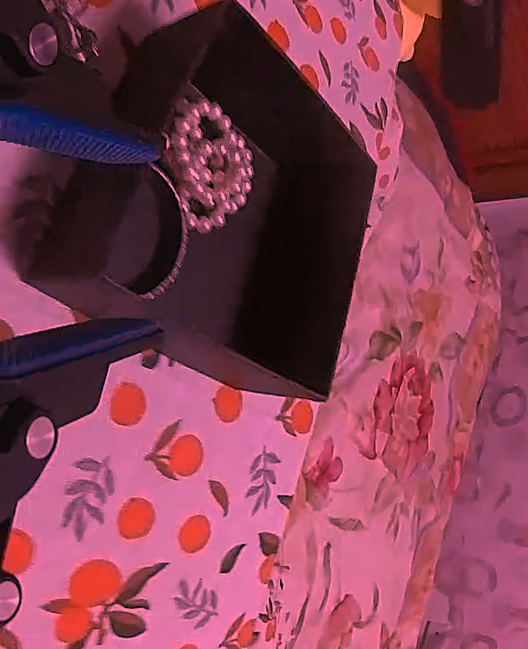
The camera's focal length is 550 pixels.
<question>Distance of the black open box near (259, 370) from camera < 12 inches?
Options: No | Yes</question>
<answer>Yes</answer>
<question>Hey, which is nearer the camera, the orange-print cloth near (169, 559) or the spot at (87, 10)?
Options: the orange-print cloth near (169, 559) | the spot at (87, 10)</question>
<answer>the spot at (87, 10)</answer>
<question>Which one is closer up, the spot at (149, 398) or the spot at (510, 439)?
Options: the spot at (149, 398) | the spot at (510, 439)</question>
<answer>the spot at (149, 398)</answer>
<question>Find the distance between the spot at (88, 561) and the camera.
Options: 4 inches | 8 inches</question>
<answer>8 inches</answer>
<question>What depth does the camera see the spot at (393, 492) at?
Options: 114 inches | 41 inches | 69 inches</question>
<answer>41 inches</answer>
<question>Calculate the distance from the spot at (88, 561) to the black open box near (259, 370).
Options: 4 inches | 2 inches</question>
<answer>4 inches</answer>
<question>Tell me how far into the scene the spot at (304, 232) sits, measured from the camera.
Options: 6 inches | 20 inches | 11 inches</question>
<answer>11 inches</answer>
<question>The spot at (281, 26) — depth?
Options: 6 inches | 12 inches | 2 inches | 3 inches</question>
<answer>12 inches</answer>
